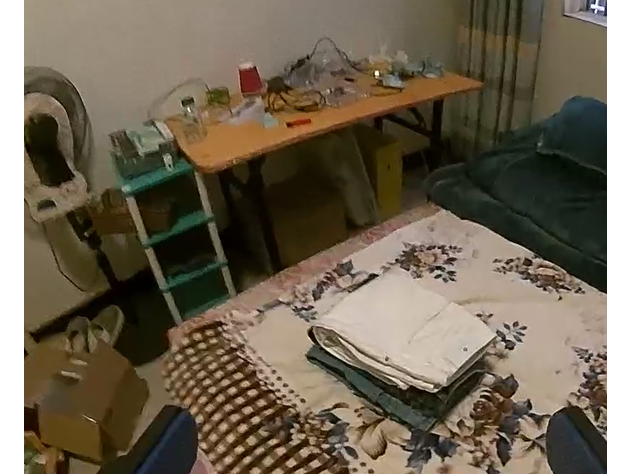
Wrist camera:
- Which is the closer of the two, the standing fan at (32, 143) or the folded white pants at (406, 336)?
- The folded white pants.
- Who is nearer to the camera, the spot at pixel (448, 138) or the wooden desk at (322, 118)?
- The wooden desk at (322, 118).
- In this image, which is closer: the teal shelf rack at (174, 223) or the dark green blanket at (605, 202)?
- The dark green blanket.
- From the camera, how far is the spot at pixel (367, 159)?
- 6.5ft.
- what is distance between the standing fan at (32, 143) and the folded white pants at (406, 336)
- 4.1ft.
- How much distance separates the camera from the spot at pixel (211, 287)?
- 5.3ft.
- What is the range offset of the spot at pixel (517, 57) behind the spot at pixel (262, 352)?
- 3.2ft.
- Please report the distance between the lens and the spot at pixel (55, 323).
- 5.5ft.
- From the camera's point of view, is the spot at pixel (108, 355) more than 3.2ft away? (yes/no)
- Yes.
